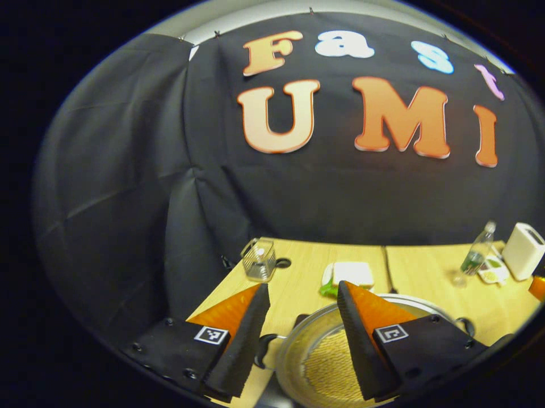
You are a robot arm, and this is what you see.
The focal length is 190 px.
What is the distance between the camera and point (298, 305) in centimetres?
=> 41.4
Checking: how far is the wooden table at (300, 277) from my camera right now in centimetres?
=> 53.0
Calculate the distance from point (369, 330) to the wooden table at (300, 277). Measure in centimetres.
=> 50.3
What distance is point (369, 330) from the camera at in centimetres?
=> 6.5
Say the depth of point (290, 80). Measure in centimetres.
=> 48.0
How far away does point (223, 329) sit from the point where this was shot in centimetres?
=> 6.9
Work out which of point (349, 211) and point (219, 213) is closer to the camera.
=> point (349, 211)
